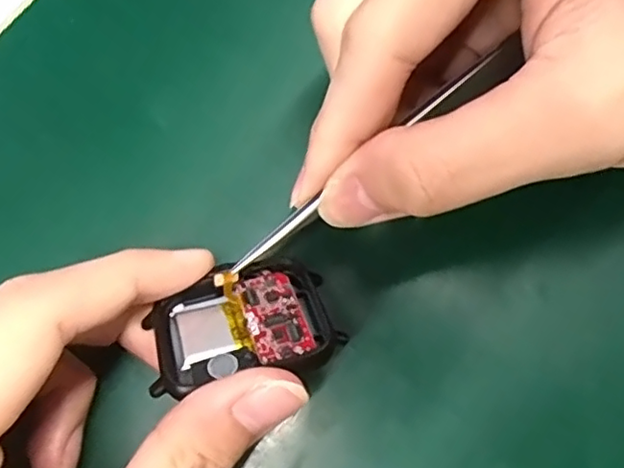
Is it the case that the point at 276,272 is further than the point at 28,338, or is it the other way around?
the point at 276,272

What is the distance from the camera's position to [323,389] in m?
0.181

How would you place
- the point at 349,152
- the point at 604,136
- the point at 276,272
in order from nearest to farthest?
the point at 604,136 < the point at 349,152 < the point at 276,272

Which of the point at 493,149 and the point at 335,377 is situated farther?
the point at 335,377

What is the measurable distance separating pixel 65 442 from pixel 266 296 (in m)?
0.064

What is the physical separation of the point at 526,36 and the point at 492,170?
1.29 inches

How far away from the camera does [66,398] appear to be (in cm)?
16.3

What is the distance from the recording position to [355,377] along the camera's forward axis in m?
0.182

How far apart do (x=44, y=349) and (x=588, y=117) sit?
12.3cm

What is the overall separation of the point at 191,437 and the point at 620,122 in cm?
11.2

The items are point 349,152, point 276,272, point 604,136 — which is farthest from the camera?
point 276,272

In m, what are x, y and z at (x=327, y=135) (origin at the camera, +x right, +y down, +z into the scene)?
(0.004, -0.024, 0.150)

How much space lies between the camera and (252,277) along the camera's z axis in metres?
0.171

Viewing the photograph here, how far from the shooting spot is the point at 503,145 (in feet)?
0.426

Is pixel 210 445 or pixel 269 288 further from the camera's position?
pixel 269 288

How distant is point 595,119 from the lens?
0.404 feet

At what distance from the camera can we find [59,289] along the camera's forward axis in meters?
0.137

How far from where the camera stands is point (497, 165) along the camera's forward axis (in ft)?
0.433

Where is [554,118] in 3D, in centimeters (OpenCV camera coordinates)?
(5.0, -2.4, 12.5)

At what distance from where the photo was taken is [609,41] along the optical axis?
0.125 metres

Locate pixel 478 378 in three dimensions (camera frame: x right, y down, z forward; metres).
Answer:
(0.050, 0.043, 0.182)
